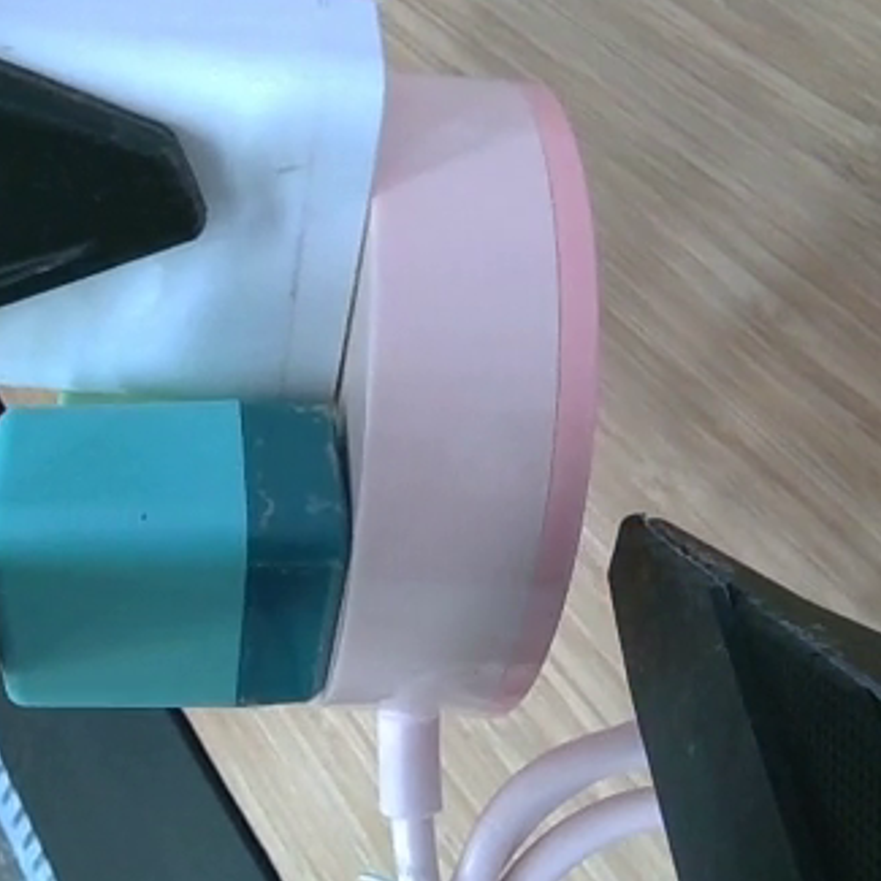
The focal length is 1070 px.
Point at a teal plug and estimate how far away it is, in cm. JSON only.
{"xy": [164, 538], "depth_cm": 12.2}
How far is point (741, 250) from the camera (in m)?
0.248
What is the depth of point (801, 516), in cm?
23.8
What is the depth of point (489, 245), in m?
0.126
